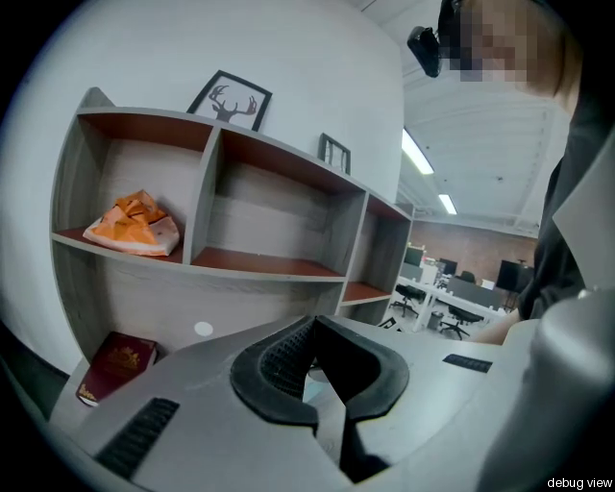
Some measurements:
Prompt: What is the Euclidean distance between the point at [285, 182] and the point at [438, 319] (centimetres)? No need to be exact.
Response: 333

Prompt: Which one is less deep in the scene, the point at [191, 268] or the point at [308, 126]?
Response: point at [191, 268]

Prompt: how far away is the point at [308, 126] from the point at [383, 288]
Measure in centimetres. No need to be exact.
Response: 58

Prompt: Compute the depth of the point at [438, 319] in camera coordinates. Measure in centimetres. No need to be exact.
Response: 202

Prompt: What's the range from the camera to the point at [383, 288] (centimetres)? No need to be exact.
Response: 49

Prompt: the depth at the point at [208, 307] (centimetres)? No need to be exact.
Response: 31

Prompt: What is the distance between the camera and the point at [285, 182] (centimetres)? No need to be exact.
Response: 35

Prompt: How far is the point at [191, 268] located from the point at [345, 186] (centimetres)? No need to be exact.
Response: 33

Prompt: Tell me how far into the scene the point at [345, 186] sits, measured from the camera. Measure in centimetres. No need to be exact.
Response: 31

